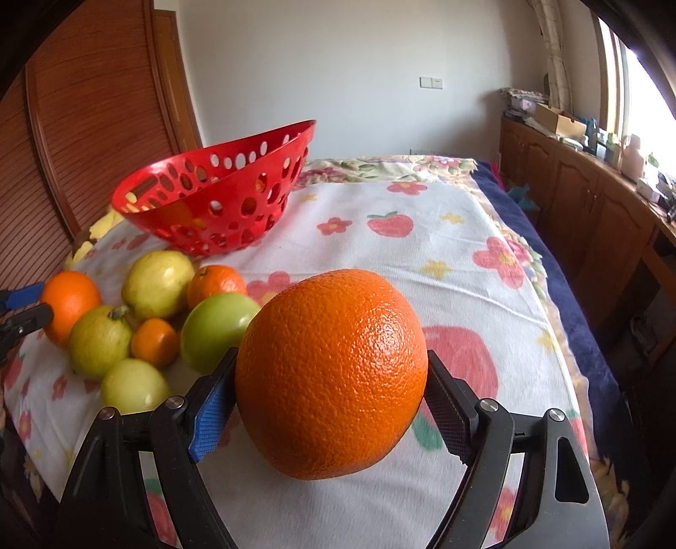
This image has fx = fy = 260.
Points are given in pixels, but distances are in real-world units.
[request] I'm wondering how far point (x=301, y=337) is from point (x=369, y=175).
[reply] Around 1121mm, point to point.
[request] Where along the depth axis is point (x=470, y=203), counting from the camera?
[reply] I'd estimate 280mm.
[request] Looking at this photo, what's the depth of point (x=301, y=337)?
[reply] 77mm from the camera.
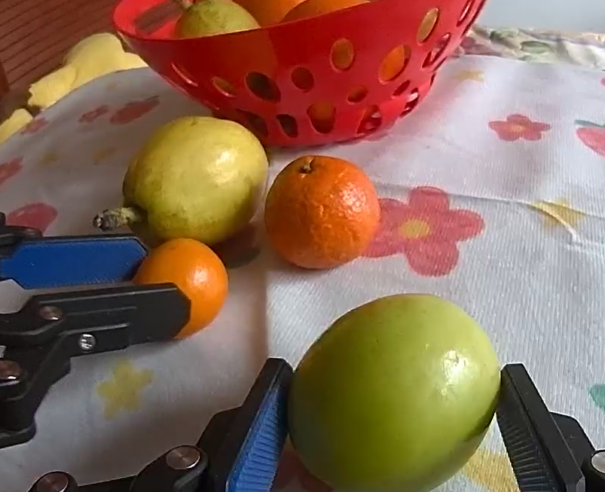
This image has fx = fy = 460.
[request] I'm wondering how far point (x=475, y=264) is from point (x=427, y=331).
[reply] Around 85mm, point to point.
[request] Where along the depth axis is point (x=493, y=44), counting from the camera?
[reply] I'd estimate 1033mm.
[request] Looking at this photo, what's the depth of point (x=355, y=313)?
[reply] 111mm from the camera.
